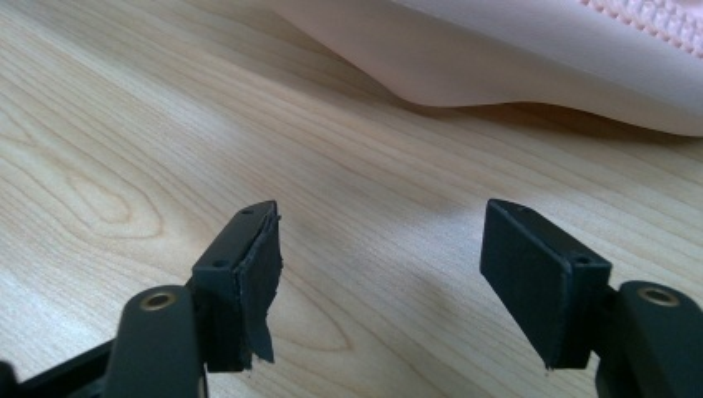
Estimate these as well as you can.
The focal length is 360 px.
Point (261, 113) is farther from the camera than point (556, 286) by 3.1 inches.
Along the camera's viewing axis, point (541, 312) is 2.9 inches out.
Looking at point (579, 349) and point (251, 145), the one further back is point (251, 145).
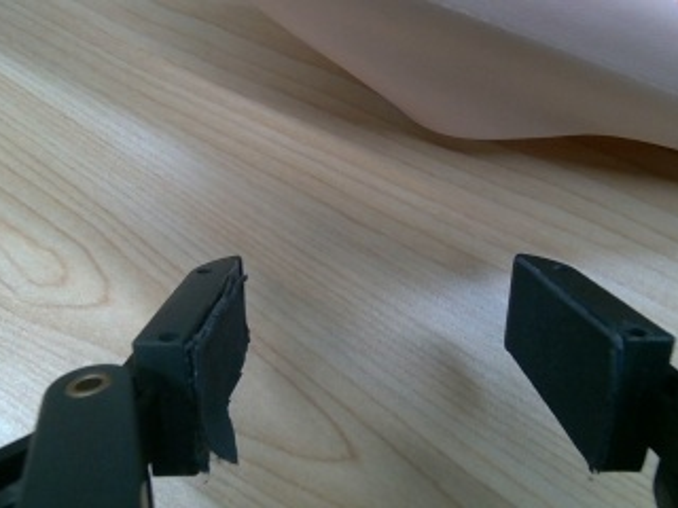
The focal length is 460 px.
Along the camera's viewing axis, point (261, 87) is 6.0 inches out.
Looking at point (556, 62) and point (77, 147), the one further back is point (77, 147).
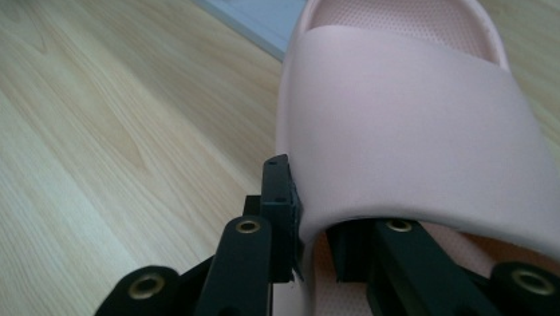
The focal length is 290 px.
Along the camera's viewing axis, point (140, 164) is 7.8 inches out.
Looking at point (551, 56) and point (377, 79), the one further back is point (551, 56).
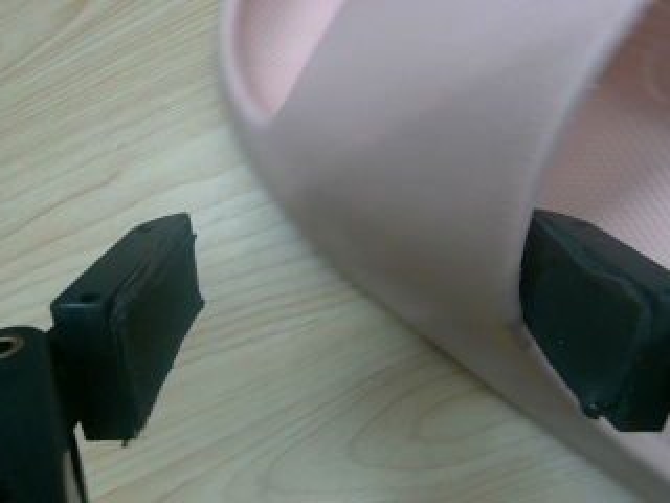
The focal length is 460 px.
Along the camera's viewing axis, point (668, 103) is 5.9 inches out.
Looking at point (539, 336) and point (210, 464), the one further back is point (210, 464).
